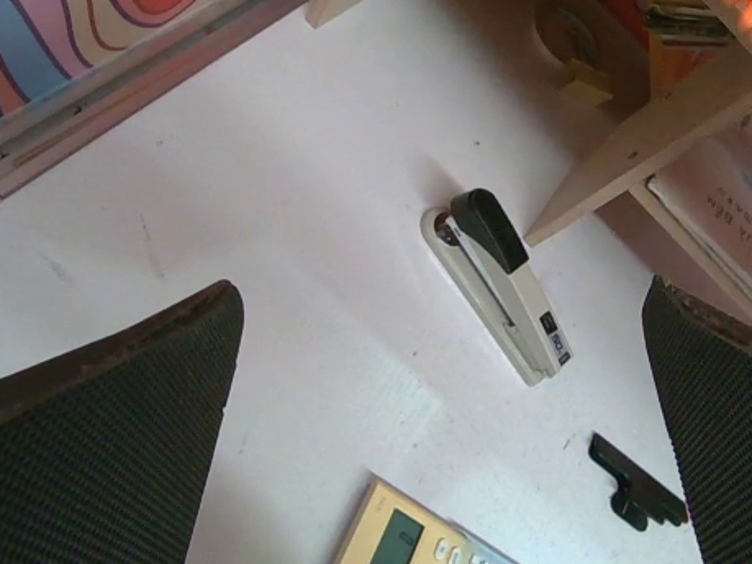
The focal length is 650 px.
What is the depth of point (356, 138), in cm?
49.5
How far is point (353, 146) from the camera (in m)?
0.49
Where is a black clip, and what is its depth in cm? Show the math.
Pixel: (639, 500)
Edges: (614, 511), (645, 472)
Size in the image = sqrt((645 - 614)^2 + (511 - 472)^2) = 50 px
Actual size: about 3.8 cm
Distance from the camera = focal length * actual size / size in the image = 650 * 3.8 / 50 = 49.4 cm
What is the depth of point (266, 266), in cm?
41.4
